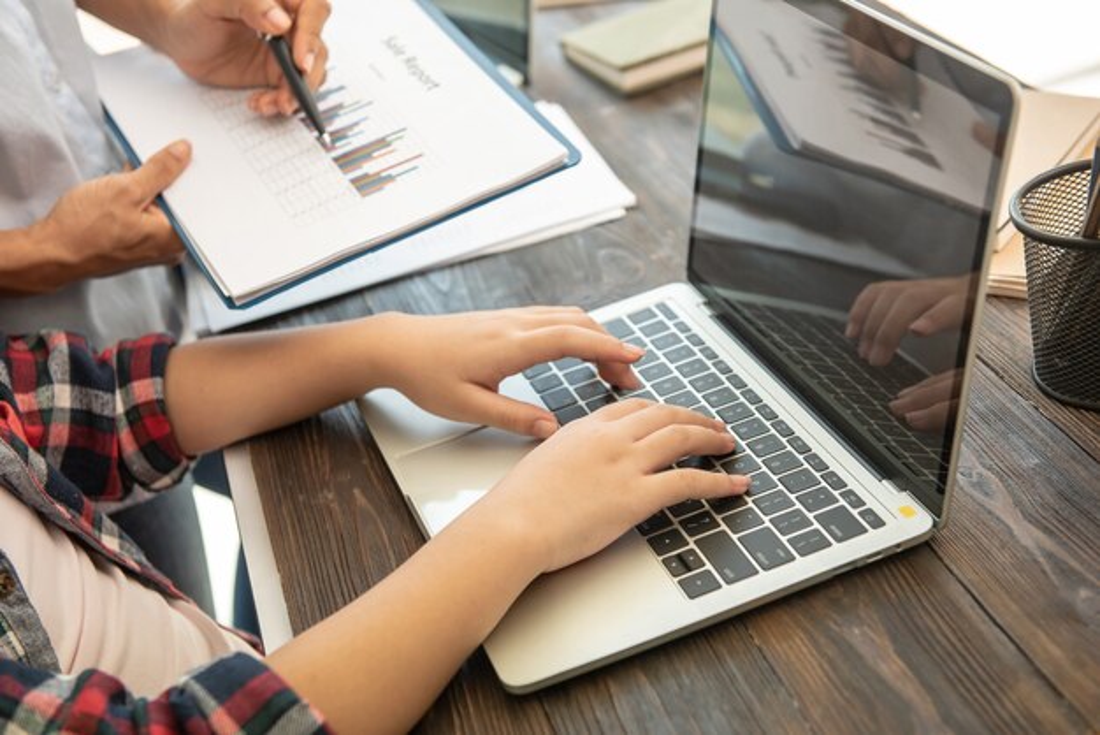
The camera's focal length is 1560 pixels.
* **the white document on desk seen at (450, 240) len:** 30.6 centimeters
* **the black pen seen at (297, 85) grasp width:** 1.0 centimeters
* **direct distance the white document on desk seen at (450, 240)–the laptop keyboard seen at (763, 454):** 31.3 centimeters
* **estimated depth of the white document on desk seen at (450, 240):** 107.5 centimeters
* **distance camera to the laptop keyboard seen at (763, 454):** 86.3 centimeters
